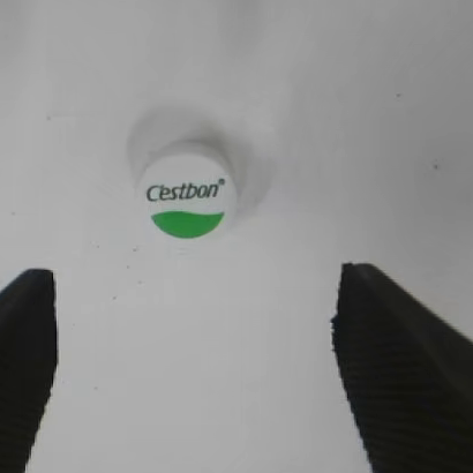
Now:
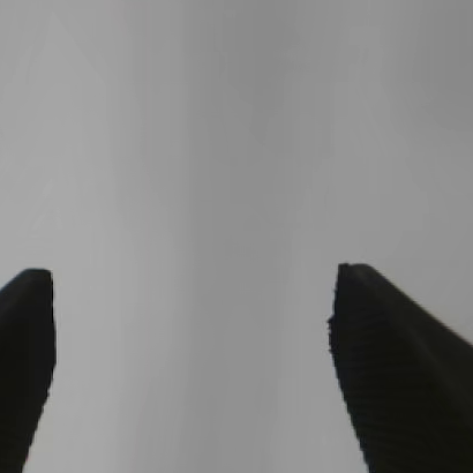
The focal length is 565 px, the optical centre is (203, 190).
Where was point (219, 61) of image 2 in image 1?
out of view
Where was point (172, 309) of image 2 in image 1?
out of view
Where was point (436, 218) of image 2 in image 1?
out of view
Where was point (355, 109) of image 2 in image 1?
out of view
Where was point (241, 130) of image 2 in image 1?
out of view
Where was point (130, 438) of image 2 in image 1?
out of view
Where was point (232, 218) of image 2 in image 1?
out of view
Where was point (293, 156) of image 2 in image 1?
out of view
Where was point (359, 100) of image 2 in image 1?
out of view
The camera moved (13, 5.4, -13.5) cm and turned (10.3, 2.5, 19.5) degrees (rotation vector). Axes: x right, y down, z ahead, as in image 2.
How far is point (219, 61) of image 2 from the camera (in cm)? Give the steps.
Same point in image 1: out of view, so can't triangulate
Depth ≈ 30.6 cm
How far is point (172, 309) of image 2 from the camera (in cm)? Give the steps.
Same point in image 1: out of view, so can't triangulate
Depth ≈ 31.7 cm
